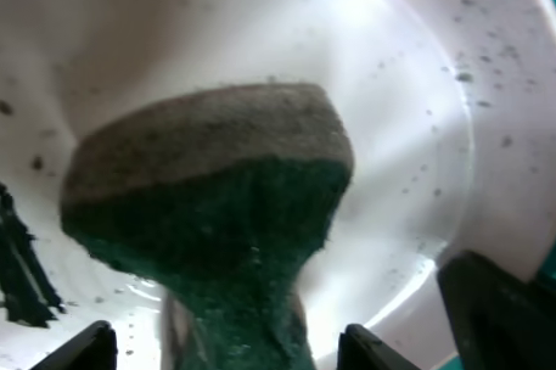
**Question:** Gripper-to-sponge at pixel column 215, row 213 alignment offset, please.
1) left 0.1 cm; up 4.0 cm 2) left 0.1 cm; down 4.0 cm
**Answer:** 1)

